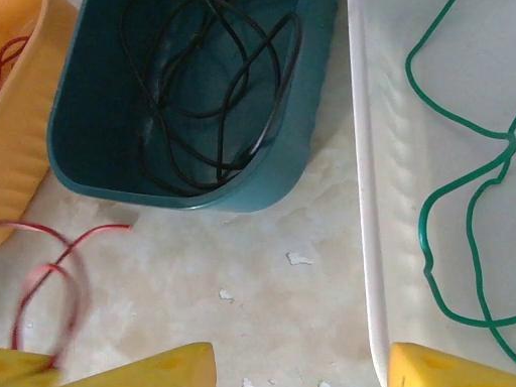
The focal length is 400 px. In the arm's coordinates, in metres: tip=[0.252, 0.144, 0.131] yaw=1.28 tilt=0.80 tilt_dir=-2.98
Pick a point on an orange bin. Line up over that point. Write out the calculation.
Orange bin: at (18, 1)
Where the gripper would land: (364, 345)
Error right in the picture ≈ -0.319 m
Error up in the picture ≈ 0.291 m
Picture right, in the arm's axes = (cos(yaw), sin(yaw)) = (cos(1.28), sin(1.28)) = (0.287, 0.958)
Picture up, in the arm's axes = (-sin(yaw), cos(yaw)) = (-0.958, 0.287)
Move = error right × picture right + error up × picture up = -0.319 × (0.287, 0.958) + 0.291 × (-0.958, 0.287) = (-0.370, -0.222) m
Goal = tip + move = (0.252, 0.144) + (-0.370, -0.222) = (-0.118, -0.078) m
Length of the move = √((-0.370)² + (-0.222)²) = 0.431 m
Lined up before moving (within 0.02 m)? 0.431 ≥ 0.02, so no
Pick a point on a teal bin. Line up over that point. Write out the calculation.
Teal bin: at (99, 115)
Where the gripper would land: (364, 345)
Error right in the picture ≈ -0.178 m
Error up in the picture ≈ 0.139 m
Picture right, in the arm's axes = (cos(yaw), sin(yaw)) = (cos(1.28), sin(1.28)) = (0.287, 0.958)
Picture up, in the arm's axes = (-sin(yaw), cos(yaw)) = (-0.958, 0.287)
Move = error right × picture right + error up × picture up = -0.178 × (0.287, 0.958) + 0.139 × (-0.958, 0.287) = (-0.184, -0.131) m
Goal = tip + move = (0.252, 0.144) + (-0.184, -0.131) = (0.068, 0.013) m
Length of the move = √((-0.184)² + (-0.131)²) = 0.226 m
Lined up before moving (within 0.02 m)? 0.226 ≥ 0.02, so no
